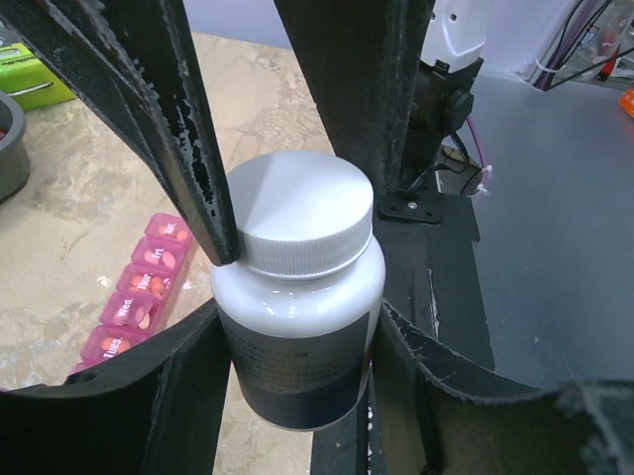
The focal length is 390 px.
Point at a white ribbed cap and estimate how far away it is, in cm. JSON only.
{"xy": [302, 203], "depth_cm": 8.8}
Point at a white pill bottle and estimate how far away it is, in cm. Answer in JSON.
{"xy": [298, 301], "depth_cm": 9.2}
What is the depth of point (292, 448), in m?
0.28
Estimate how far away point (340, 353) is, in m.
0.10
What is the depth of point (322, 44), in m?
0.09
